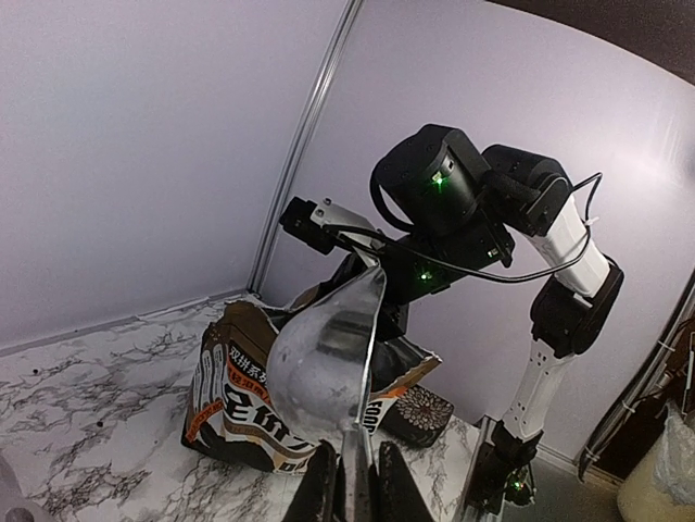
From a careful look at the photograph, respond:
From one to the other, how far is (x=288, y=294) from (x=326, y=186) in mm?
319

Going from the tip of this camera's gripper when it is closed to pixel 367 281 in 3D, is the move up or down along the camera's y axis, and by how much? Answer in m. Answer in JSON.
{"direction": "up", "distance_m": 0.048}

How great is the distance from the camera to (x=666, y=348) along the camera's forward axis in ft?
1.924

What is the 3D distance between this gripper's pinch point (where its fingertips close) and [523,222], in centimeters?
23.5

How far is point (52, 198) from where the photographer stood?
0.447 metres

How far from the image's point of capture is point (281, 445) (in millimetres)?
367

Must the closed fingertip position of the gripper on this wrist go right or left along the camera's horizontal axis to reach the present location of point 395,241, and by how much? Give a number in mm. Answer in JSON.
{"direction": "right", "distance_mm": 35}

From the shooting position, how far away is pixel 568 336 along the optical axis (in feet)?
1.387

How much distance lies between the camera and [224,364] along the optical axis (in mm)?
347

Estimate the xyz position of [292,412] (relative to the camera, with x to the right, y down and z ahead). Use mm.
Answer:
(-21, 49, 117)

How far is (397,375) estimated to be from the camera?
0.339 meters

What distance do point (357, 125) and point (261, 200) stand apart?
318 millimetres

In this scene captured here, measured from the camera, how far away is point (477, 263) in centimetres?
28.5

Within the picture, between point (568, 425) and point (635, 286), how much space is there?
14.27 inches

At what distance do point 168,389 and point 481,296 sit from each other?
666mm

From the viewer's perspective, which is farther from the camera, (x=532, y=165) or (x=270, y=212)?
(x=270, y=212)

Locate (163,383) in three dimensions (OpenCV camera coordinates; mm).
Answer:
(-328, 197, 551)

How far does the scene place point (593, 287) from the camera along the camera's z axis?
1.294 feet

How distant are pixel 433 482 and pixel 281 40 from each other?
3.146 feet

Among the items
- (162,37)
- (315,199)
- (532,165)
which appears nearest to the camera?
(532,165)

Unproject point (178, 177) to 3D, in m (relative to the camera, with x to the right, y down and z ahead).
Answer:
(-0.357, -0.184, 0.673)

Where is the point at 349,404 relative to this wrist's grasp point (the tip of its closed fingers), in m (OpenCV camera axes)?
(-0.003, -0.012, 0.014)

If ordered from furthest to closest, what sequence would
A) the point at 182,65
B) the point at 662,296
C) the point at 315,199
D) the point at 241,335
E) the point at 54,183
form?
the point at 315,199
the point at 662,296
the point at 182,65
the point at 54,183
the point at 241,335

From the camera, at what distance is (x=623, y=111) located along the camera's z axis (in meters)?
0.598

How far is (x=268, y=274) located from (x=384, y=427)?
574mm

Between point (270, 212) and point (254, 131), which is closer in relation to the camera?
point (254, 131)

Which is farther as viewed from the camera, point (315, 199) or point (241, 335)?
point (315, 199)
